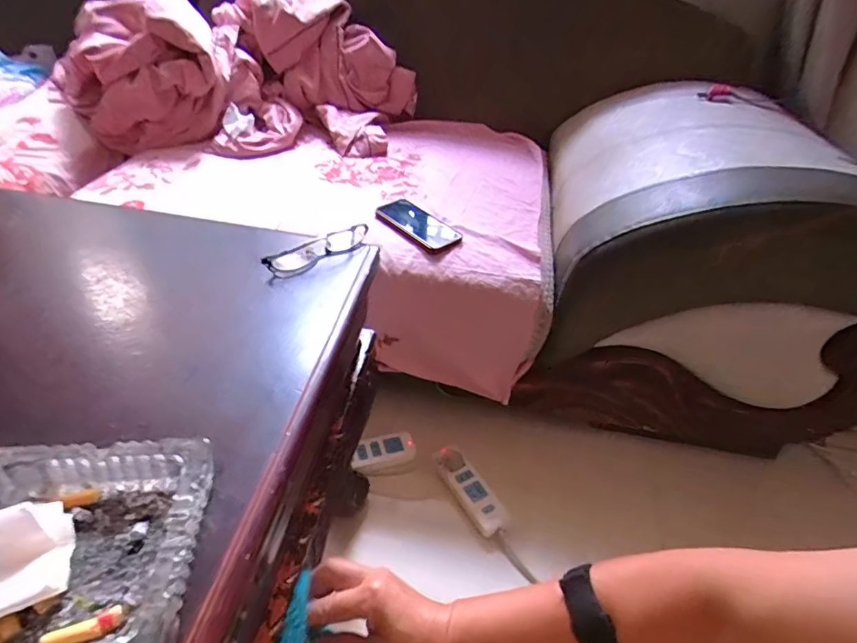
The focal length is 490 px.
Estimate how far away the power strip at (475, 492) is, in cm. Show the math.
Edges: (441, 449), (499, 531)
Physical size ≈ 17.5 cm
Size in pixels = √((499 − 441)² + (531 − 449)²) = 100 px
Distance = focal length × physical size ÷ size in pixels = 490 × 17.5 ÷ 100 = 85.8 cm
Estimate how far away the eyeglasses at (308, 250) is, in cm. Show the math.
Edges: (265, 266), (369, 227)
Physical size ≈ 11.8 cm
Size in pixels = √((369 − 265)² + (266 − 227)²) = 111 px
Distance = focal length × physical size ÷ size in pixels = 490 × 11.8 ÷ 111 = 52.1 cm
